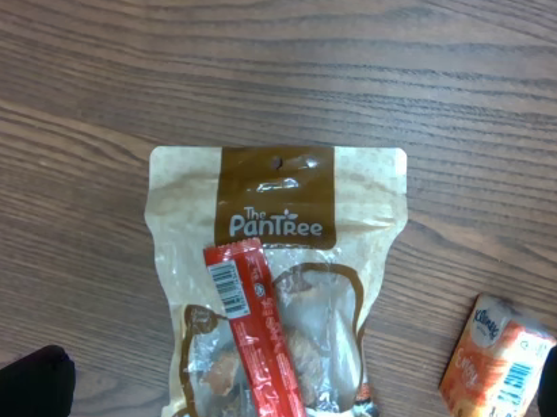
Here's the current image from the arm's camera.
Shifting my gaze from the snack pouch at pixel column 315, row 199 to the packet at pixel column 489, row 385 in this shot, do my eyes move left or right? Right.
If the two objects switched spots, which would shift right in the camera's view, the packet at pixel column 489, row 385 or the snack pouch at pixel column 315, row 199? The snack pouch.
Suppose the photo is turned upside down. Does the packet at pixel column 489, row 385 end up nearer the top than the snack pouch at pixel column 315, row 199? Yes.
